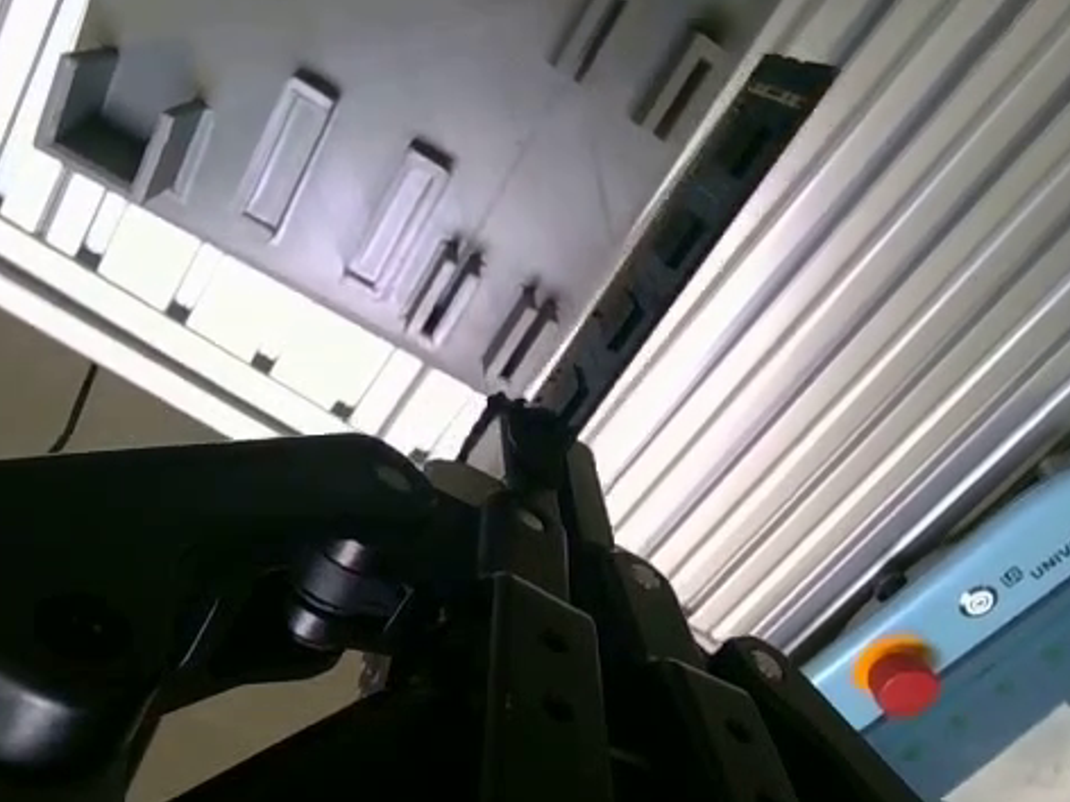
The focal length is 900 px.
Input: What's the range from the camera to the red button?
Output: 40cm.
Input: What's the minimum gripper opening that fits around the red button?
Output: Close to 3cm.
